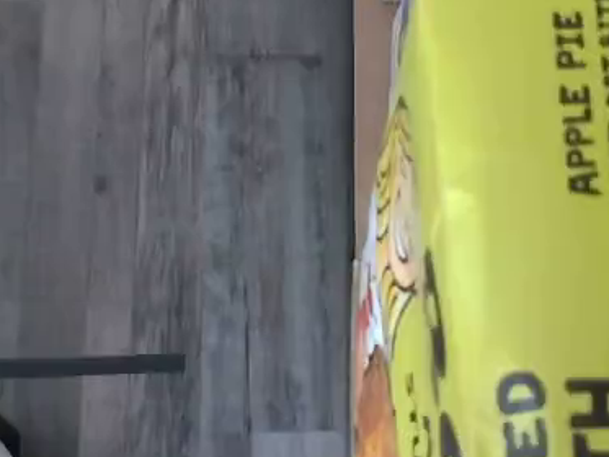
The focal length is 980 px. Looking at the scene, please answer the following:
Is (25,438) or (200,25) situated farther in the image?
(200,25)

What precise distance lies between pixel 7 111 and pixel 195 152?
0.212 metres

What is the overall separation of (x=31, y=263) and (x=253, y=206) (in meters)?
0.242

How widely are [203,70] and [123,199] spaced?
7.00 inches

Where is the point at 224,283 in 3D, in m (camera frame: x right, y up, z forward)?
(-0.086, -0.059, 1.052)

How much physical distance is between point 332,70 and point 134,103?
0.228 metres

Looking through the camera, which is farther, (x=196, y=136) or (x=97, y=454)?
(x=196, y=136)

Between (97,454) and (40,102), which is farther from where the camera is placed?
(40,102)

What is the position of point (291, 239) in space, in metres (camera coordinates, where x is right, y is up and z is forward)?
(-0.014, -0.012, 1.072)

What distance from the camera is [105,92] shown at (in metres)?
1.112

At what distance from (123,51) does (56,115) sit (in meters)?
0.106

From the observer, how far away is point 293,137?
1.109 m

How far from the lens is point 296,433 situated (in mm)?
1008

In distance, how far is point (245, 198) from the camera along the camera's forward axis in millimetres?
1084

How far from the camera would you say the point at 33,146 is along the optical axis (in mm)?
1089

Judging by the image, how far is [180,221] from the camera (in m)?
1.071

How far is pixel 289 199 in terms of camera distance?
3.565 ft

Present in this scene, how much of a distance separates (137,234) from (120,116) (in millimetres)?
139

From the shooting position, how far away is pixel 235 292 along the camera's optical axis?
1.049 m

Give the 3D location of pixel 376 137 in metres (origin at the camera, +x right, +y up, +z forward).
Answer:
(0.075, 0.095, 1.027)

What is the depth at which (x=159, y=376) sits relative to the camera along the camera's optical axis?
1.017 m
